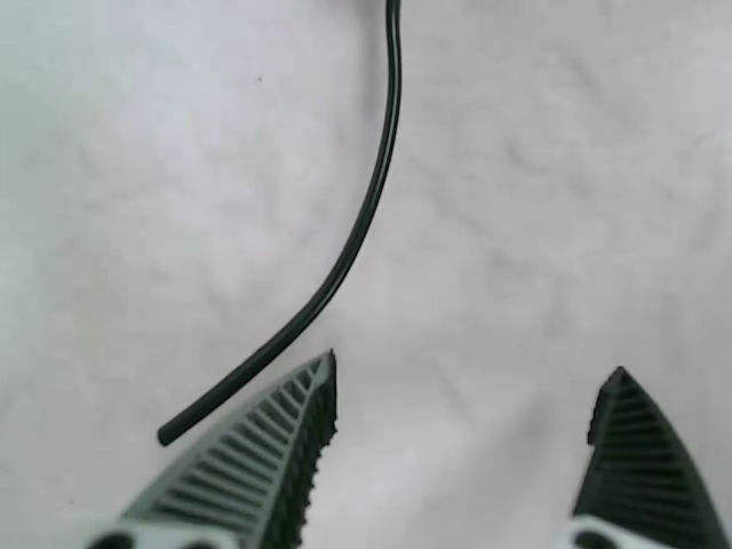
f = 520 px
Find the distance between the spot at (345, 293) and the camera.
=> About 0.151 meters.
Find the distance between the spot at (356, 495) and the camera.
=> About 0.156 meters.
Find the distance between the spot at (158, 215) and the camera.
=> About 0.154 meters.
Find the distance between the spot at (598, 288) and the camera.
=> About 0.143 meters.
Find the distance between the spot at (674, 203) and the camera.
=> About 0.139 meters.
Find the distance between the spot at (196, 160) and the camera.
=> About 0.151 meters.
